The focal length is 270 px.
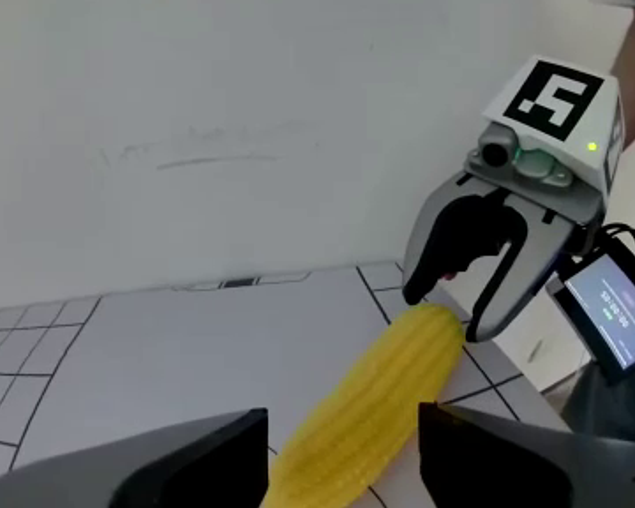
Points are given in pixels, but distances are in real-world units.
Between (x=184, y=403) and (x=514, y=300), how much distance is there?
21.2cm

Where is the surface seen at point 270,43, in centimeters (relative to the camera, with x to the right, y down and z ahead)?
(-4.3, -18.5, 20.4)

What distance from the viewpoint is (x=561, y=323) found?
1.433 ft

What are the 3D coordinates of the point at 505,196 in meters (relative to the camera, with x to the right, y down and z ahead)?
(0.131, -0.043, 0.161)

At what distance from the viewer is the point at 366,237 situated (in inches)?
11.41

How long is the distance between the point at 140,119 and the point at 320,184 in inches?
7.00

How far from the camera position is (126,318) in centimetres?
22.7

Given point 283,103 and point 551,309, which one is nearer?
point 283,103

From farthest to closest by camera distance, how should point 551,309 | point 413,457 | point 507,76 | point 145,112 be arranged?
1. point 551,309
2. point 507,76
3. point 145,112
4. point 413,457

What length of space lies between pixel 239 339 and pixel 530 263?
0.21 meters

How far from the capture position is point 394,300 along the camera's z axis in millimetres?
245

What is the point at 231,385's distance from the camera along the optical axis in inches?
6.50

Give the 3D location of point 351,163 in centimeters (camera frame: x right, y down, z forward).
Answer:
(3.3, -9.1, 25.8)

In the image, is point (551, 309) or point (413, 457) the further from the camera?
point (551, 309)

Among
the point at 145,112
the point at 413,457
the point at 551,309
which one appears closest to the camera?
the point at 413,457

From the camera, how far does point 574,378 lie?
0.55 meters

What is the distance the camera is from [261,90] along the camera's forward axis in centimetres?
21.9

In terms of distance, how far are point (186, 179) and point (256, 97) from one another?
0.318ft

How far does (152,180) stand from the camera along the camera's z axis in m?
0.23

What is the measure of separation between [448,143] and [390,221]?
0.357 ft

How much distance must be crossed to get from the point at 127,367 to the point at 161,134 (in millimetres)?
198

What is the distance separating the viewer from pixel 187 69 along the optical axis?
0.20m

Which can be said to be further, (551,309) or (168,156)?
(551,309)
